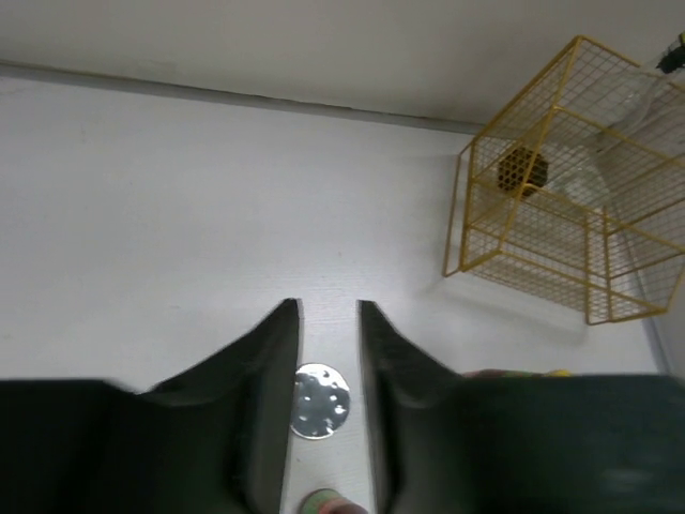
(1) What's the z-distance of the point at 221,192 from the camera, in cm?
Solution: 51.2 centimetres
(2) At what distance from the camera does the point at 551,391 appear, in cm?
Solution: 3.3 centimetres
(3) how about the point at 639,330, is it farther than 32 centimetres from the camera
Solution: Yes
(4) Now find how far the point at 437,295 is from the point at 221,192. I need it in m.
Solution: 0.309 metres
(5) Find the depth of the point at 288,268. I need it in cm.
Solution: 50.9 centimetres
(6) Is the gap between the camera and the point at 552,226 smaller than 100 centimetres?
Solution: Yes
